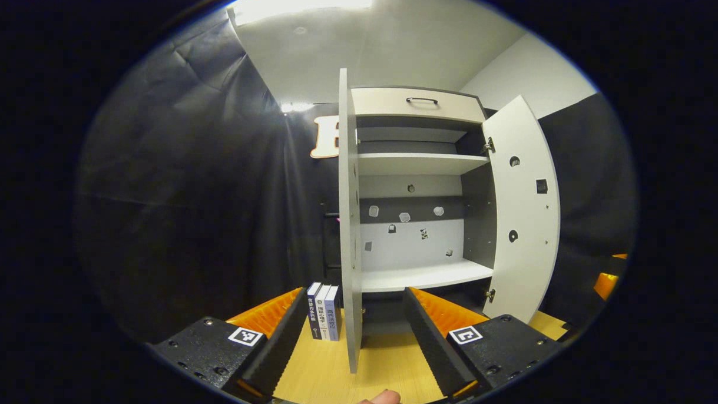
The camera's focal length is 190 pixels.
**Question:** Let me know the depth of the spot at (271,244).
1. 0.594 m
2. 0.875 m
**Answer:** 2

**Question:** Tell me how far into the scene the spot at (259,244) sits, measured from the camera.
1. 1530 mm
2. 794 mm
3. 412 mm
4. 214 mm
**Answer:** 2

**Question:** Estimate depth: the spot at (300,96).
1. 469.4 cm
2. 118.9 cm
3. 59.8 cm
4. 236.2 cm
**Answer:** 2

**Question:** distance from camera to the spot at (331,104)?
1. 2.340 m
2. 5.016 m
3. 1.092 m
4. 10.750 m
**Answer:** 3

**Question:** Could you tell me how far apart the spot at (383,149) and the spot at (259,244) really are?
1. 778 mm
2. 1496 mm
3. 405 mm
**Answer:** 1

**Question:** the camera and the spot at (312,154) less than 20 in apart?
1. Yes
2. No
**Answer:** 2

